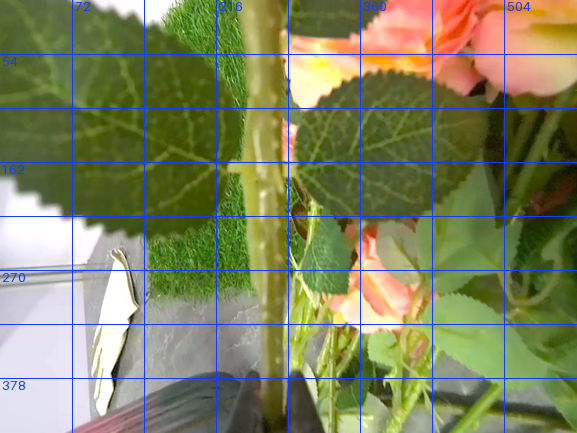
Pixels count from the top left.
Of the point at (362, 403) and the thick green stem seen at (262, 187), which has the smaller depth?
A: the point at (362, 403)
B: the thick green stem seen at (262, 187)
B
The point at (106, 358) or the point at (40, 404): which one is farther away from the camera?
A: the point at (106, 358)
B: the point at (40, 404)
B
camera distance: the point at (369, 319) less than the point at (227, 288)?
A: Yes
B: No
A
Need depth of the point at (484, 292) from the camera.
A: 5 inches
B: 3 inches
A
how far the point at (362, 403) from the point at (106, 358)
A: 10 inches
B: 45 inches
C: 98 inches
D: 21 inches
D
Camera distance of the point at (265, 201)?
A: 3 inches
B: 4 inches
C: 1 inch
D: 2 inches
A
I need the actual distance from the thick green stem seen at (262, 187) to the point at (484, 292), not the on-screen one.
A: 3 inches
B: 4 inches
B
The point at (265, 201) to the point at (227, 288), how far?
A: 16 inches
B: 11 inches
B
